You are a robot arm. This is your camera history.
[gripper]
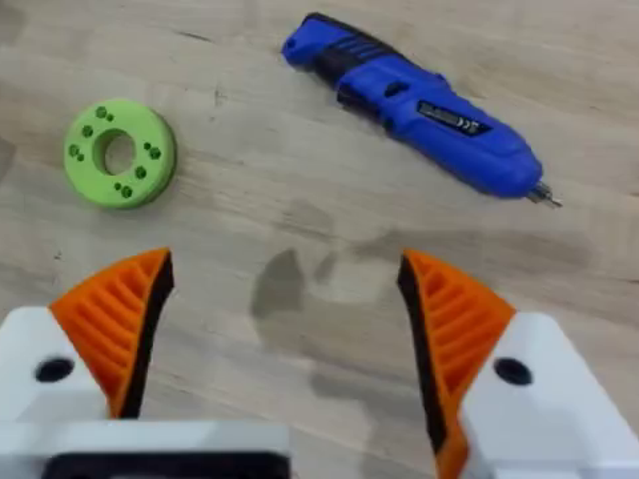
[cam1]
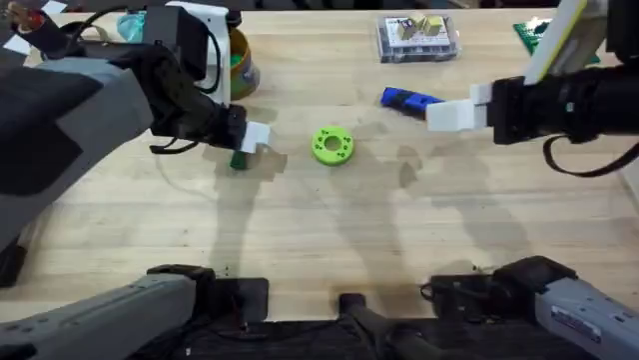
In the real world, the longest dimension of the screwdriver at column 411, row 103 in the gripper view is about 8.5 inches.
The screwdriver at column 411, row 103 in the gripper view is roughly 1.9 inches across.
